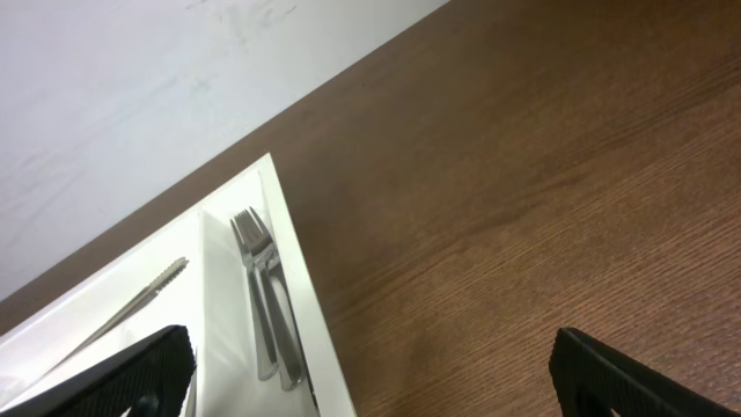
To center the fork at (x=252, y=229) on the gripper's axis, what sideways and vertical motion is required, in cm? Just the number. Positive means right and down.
[-11.5, 10.4]

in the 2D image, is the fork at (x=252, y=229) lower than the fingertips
no

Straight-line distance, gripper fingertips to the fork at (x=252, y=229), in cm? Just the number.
30.0

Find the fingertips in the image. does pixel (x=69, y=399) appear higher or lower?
lower

